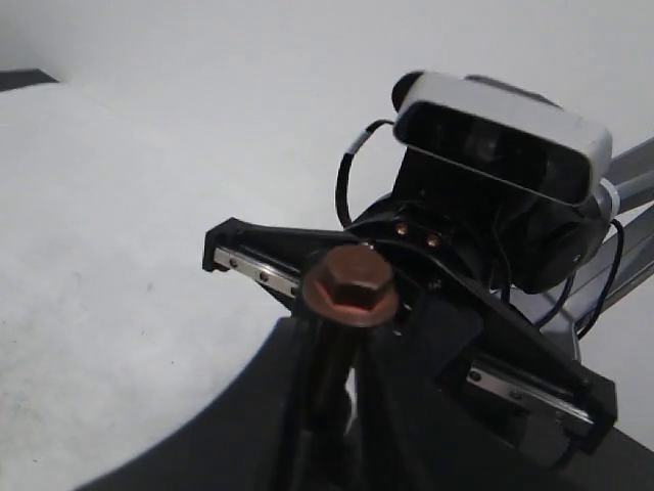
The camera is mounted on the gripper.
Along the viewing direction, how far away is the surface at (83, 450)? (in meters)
About 0.339 meters
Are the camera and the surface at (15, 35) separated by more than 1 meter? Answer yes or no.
No
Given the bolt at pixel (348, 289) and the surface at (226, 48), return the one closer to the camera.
The bolt at pixel (348, 289)
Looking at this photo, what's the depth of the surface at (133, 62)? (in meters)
About 0.741 meters
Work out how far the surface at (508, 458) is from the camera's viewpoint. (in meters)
About 0.067 meters
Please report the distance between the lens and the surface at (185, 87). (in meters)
About 0.739 meters
